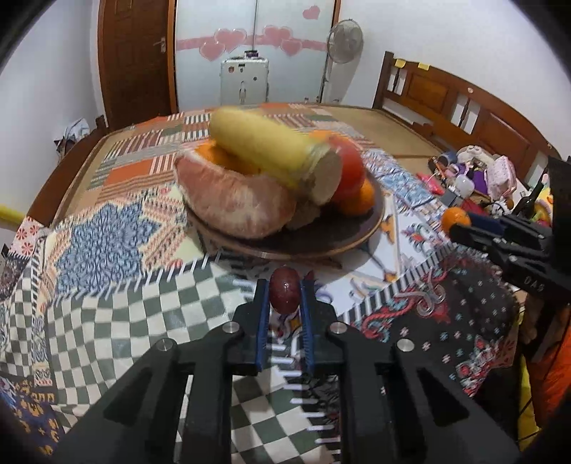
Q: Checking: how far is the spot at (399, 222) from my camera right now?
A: Somewhere near 8.5 in.
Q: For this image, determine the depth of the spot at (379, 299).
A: It's roughly 5.8 in from the lens.
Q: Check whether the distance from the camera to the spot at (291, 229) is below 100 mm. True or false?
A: false
